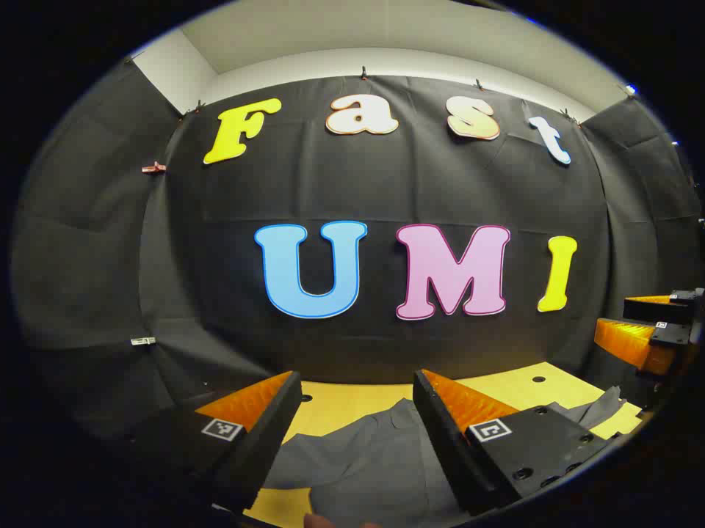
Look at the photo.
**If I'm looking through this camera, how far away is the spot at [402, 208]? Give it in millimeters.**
671 mm

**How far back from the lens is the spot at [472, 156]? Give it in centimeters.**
63.0 cm

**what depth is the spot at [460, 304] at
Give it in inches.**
26.2 in

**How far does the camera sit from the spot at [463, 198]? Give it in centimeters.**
64.3 cm

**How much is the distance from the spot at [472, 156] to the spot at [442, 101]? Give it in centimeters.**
28.8 cm

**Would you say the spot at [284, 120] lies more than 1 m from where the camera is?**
No

